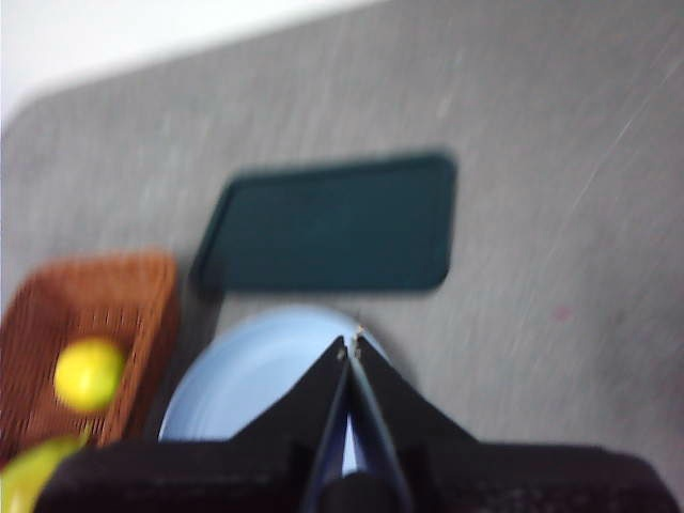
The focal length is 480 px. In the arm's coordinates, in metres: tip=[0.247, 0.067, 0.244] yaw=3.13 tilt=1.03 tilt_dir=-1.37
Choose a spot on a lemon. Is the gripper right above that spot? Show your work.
Lemon: pixel (89, 373)
Spot straight below the gripper: (471, 511)
Error right in the picture ~ -0.306 m
Error up in the picture ~ 0.111 m
Picture right, in the arm's axes = (cos(yaw), sin(yaw)) = (cos(3.13), sin(3.13)) = (-1.000, 0.012)
Picture up, in the arm's axes = (-sin(yaw), cos(yaw)) = (-0.012, -1.000)
Move = error right * picture right + error up * picture up = -0.306 * (-1.000, 0.012) + 0.111 * (-0.012, -1.000) = (0.305, -0.115) m
New position = tip + move = (0.247, 0.067) + (0.305, -0.115) = (0.552, -0.048) m
Length of the move = sqrt(0.305**2 + (-0.115)**2) = 0.326 m
Lined up (within 0.02 m)? 0.326 >= 0.02, so no
